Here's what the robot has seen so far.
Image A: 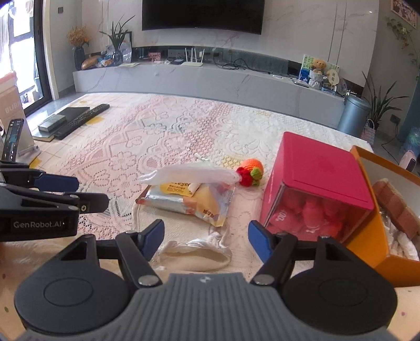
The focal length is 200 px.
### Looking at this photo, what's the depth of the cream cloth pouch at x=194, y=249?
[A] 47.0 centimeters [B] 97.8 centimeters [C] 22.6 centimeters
[C]

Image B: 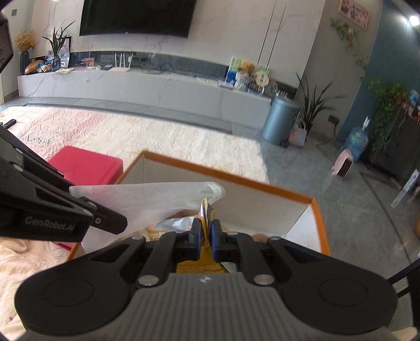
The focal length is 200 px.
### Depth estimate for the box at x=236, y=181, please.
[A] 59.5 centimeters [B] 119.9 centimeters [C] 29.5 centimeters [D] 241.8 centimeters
[C]

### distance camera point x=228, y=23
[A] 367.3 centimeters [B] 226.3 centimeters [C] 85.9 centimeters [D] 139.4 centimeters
[D]

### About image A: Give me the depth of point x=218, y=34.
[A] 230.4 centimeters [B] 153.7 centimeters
[B]

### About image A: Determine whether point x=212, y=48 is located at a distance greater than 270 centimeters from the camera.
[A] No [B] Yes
[A]

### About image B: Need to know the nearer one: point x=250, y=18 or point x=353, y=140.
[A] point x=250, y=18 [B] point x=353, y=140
[A]

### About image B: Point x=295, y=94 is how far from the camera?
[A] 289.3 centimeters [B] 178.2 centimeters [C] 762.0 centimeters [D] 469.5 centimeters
[B]

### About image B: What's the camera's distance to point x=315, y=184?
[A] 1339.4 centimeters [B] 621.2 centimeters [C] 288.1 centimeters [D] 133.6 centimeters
[D]

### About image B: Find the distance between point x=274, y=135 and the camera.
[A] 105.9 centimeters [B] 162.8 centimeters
[B]

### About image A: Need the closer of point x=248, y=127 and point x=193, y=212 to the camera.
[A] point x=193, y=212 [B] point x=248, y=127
[A]

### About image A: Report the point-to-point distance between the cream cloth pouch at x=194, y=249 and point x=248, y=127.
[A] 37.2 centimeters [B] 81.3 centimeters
[A]

